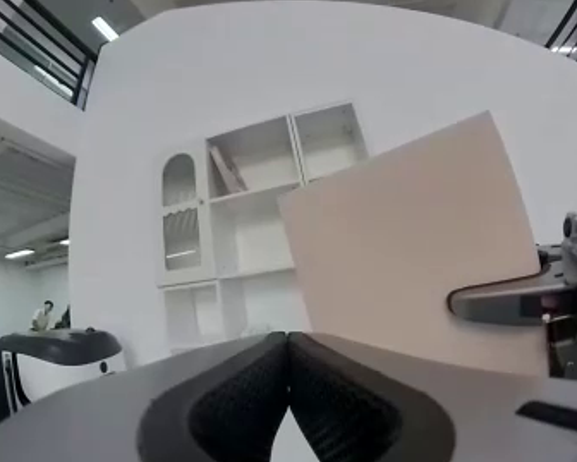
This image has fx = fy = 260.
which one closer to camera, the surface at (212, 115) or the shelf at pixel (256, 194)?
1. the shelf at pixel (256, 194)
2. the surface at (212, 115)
1
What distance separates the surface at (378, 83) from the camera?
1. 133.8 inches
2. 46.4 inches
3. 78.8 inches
2
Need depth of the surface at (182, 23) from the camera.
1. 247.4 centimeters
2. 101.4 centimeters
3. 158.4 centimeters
3
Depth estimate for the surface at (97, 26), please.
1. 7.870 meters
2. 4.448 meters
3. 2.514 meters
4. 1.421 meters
3
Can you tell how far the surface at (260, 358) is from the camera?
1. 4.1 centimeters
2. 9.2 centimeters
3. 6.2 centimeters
2
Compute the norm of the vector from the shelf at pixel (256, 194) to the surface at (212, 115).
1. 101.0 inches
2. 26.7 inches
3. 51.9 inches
2
